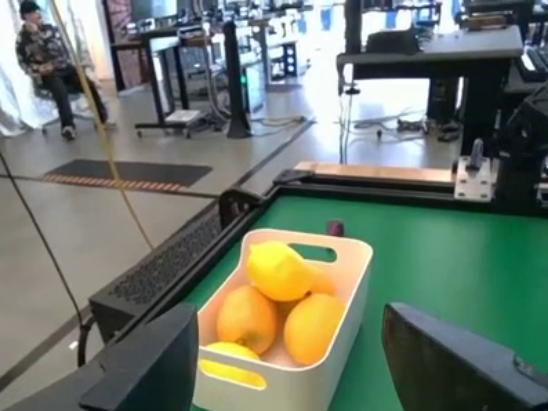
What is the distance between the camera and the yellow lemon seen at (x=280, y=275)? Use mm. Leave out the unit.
409
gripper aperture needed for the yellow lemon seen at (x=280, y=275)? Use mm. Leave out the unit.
67
